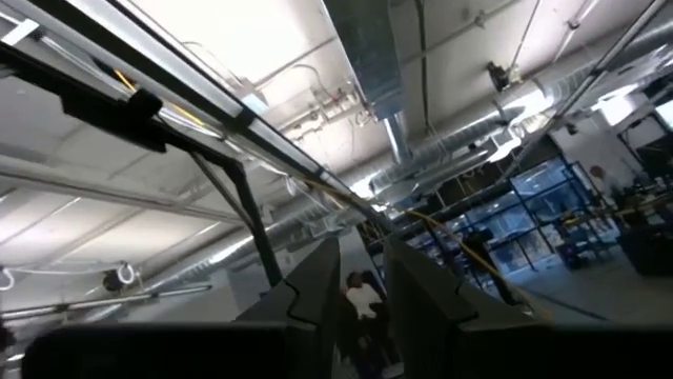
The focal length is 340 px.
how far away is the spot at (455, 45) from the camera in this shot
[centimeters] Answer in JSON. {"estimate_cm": 368.3}
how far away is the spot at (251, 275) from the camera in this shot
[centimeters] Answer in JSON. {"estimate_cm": 509.4}
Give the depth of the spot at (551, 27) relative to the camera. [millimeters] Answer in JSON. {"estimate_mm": 4034}
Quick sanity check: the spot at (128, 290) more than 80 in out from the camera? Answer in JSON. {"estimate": true}
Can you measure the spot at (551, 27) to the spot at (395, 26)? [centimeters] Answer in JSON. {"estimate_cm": 231.1}
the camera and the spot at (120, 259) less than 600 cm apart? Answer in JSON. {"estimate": true}
